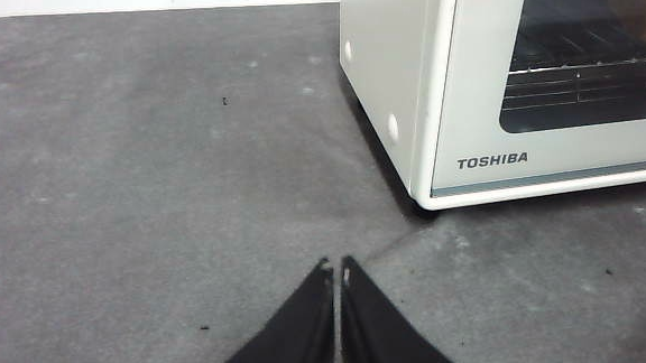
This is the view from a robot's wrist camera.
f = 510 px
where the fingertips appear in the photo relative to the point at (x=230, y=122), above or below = below
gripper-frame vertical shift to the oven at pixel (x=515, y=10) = 5.0 centimetres up
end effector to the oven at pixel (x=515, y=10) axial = 12.4 centimetres
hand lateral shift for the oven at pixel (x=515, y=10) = 8.0 centimetres right
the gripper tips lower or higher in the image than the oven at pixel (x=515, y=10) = lower
